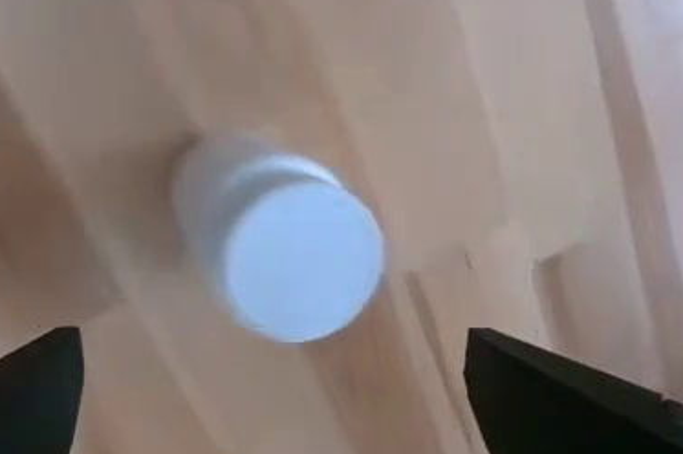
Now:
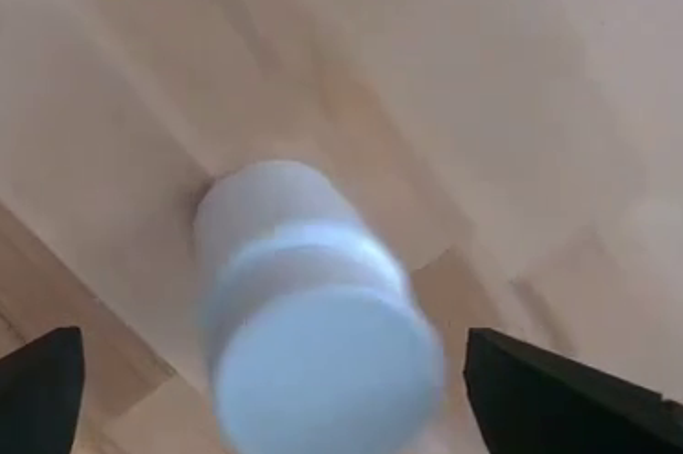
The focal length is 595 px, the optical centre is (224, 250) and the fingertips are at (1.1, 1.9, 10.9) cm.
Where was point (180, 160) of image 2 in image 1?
[174, 111]
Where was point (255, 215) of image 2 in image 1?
[248, 151]
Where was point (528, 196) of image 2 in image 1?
[427, 206]
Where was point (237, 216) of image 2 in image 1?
[227, 154]
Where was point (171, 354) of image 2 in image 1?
[130, 282]
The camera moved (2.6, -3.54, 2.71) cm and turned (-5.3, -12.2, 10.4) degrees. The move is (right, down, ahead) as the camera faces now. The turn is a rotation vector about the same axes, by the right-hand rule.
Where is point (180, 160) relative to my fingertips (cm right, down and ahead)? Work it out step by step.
In image 1: (174, 111)
Lens distortion: small
Without the rotation = (174, 111) rotated by (5.3, 12.2, -10.4) degrees = (271, 52)
Disparity in y = 52 - 160 = -108 px
Pixels from centre = 52 - 250 = -198 px
Depth = (focal length * move down - pixels from centre * move ahead) / disparity = (595 * (-3.54) - (-198) * 2.71) / (-108) = (-2106.3 - (-536.58)) / (-108) = -1569.72 / (-108) = 14.5 cm
Right of the camera = (x - centre x) * depth / focal length = (180 - 224) * 14.5 / 595 = -1.1 cm
Down from the camera = (y - centre y) * depth / focal length = (160 - 250) * 14.5 / 595 = -2.2 cm
Offset = (right, down, depth) - fingertips = (-1.1, -2.2, 14.5) - (1.1, 1.9, 10.9) = (-2.2, -4.1, 3.6) cm
Would closing now pinch that exact spot? no
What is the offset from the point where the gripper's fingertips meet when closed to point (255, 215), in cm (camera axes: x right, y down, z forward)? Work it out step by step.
In image 1: (248, 151)
Lens distortion: small
Without the rotation = (248, 151) rotated by (5.3, 12.2, -10.4) degrees = (354, 75)
Disparity in y = 75 - 215 = -140 px
Pixels from centre = 75 - 250 = -175 px
Depth = (focal length * move down - pixels from centre * move ahead) / disparity = (595 * (-3.54) - (-175) * 2.71) / (-140) = (-2106.3 - (-474.25)) / (-140) = -1632.05 / (-140) = 11.7 cm
Right of the camera = (x - centre x) * depth / focal length = (255 - 224) * 11.7 / 595 = 0.6 cm
Down from the camera = (y - centre y) * depth / focal length = (215 - 250) * 11.7 / 595 = -0.7 cm
Offset = (right, down, depth) - fingertips = (0.6, -0.7, 11.7) - (1.1, 1.9, 10.9) = (-0.5, -2.6, 0.8) cm
Would closing now pinch that exact spot? no
